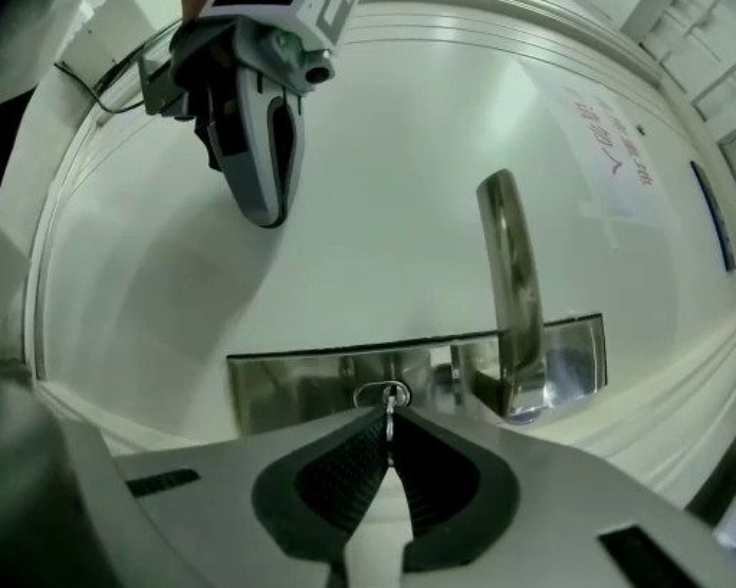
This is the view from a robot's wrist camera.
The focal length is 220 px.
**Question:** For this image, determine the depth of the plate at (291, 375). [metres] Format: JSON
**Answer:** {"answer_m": 0.151}

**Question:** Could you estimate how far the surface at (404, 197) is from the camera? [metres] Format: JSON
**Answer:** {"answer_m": 0.172}

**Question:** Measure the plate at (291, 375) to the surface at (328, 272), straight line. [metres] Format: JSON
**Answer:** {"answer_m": 0.083}

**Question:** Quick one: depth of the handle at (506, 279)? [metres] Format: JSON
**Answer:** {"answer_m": 0.095}

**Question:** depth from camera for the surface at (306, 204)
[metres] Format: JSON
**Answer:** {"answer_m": 0.178}

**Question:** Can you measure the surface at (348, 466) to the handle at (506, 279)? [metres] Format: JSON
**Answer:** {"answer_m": 0.108}

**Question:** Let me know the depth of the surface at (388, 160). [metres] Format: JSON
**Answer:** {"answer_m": 0.177}

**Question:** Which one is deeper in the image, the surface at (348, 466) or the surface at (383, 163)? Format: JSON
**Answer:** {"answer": "surface at (383, 163)"}

